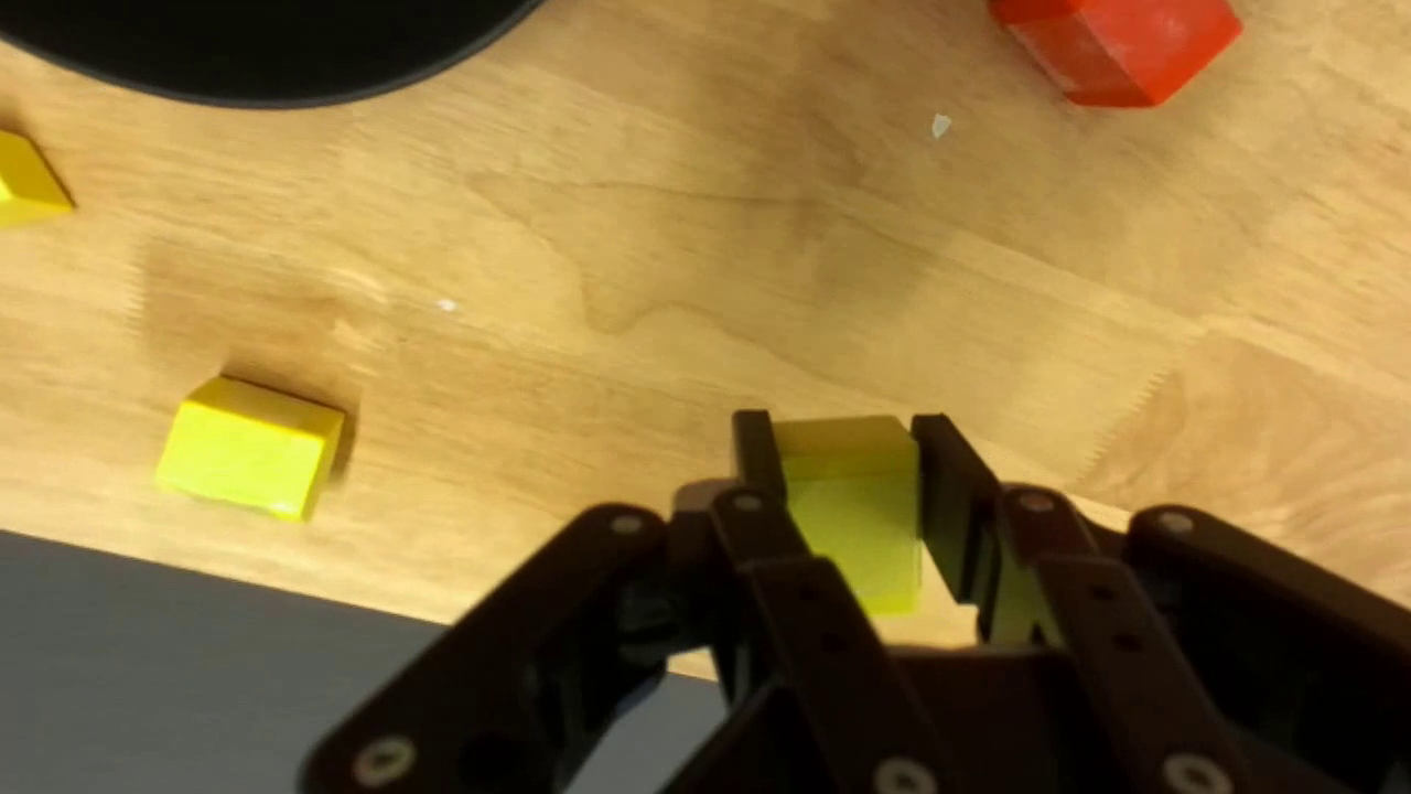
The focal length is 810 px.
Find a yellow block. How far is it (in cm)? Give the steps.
Position in the image: (251, 442)
Endpoints: (235, 503), (265, 389)
Apparent size = √((265 − 235)² + (503 − 389)²) = 118 px
Physical size ≈ 3.8 cm
Distance = focal length × physical size / apparent size = 810 × 3.8 / 118 = 26.1 cm
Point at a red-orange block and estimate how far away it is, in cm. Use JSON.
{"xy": [1119, 51], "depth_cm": 18.8}
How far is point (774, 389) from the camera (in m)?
0.275
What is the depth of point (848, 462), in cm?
15.4
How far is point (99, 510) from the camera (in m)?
0.292
